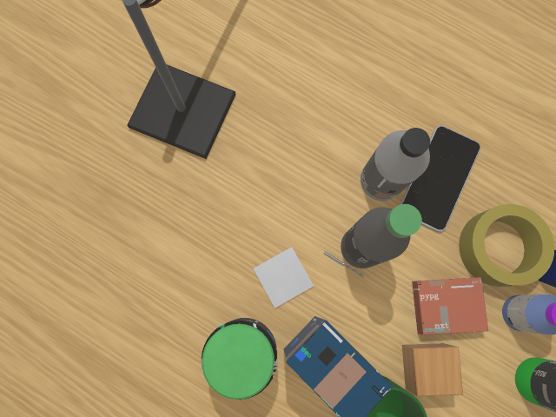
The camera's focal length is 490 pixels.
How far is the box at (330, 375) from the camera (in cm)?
49.8
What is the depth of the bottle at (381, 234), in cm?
51.7
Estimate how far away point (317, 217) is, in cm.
68.9
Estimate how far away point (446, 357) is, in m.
0.600
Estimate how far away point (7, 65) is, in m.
0.729
